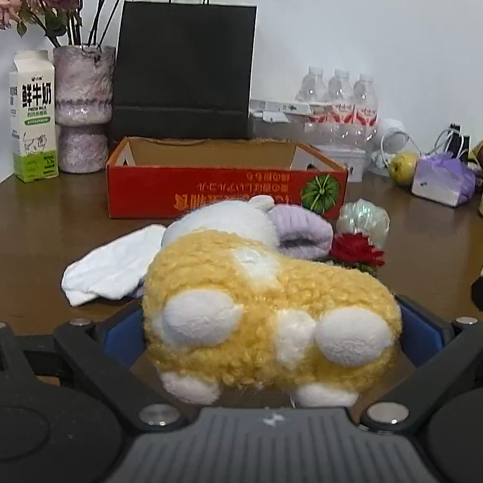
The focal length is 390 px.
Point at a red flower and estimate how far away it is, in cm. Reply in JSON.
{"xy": [354, 248], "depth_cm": 39.3}
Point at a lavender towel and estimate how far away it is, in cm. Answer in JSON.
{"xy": [304, 232], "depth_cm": 39.4}
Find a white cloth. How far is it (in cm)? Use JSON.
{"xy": [112, 270], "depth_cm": 31.7}
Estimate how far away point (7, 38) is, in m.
0.644
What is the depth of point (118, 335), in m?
0.107
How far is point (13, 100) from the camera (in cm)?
56.3
